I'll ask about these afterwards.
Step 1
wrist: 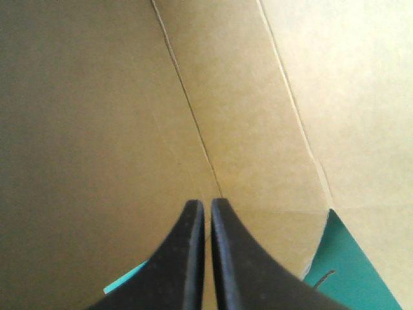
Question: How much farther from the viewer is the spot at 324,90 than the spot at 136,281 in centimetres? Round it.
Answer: Roughly 14 cm

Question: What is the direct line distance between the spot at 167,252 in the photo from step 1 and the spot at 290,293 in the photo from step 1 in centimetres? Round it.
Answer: Roughly 3 cm

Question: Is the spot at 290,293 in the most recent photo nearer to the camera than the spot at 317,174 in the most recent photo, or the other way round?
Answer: The spot at 290,293 in the most recent photo

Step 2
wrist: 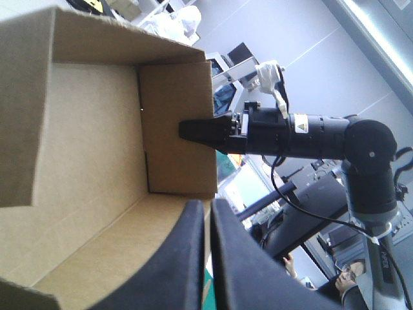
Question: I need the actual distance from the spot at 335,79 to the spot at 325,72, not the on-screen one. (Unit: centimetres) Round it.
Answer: Roughly 13 cm

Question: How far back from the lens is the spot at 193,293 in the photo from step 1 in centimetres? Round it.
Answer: Roughly 6 cm

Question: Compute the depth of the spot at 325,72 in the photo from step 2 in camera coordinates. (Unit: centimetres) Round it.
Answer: Roughly 371 cm

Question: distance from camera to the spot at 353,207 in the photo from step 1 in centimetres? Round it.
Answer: Roughly 23 cm

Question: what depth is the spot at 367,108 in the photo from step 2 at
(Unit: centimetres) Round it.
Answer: Roughly 360 cm

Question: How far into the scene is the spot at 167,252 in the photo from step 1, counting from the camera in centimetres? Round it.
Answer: Roughly 8 cm

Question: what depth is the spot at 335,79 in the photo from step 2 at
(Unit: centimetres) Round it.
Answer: Roughly 368 cm

